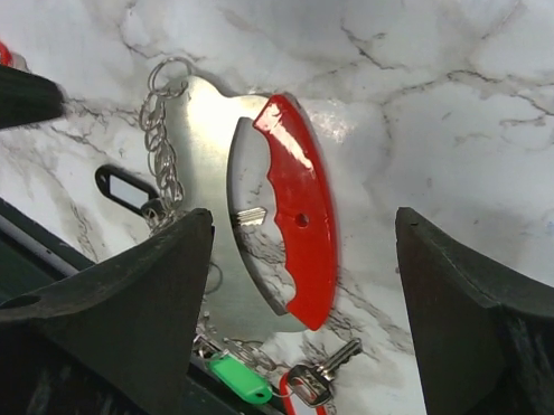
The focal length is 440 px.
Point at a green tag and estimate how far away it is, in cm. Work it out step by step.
Position in the image: (247, 384)
Edges: (215, 360), (268, 400)
Size in the image = √((268 - 215)² + (400 - 360)²) = 66 px
True size ≈ 3.9 cm
Depth = focal length · true size / size in the image = 440 · 3.9 / 66 = 26.0 cm
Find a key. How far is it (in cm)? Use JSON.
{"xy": [310, 380], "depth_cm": 23.4}
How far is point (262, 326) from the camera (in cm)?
24.3
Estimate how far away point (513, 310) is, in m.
0.06
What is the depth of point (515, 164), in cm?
17.1
